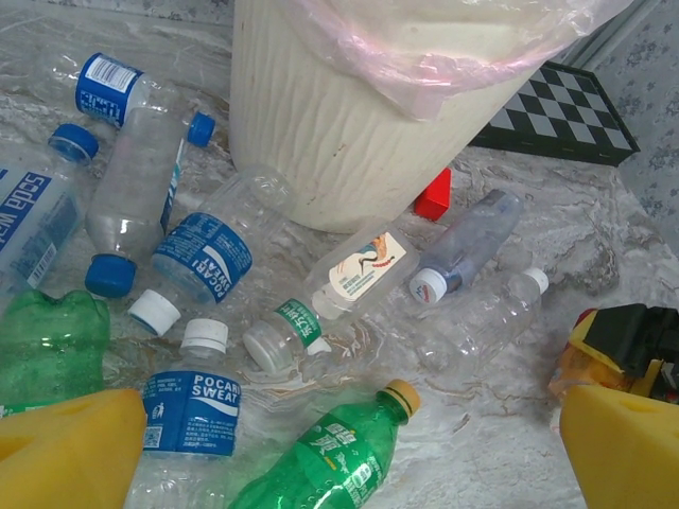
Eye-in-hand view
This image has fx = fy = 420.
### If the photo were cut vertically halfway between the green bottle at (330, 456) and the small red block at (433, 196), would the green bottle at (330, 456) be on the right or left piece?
Left

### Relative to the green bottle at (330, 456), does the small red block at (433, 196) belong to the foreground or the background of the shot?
The background

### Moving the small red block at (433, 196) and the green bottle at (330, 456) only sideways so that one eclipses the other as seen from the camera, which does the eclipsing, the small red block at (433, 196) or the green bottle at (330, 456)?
The green bottle

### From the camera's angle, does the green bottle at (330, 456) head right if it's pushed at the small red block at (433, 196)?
Yes

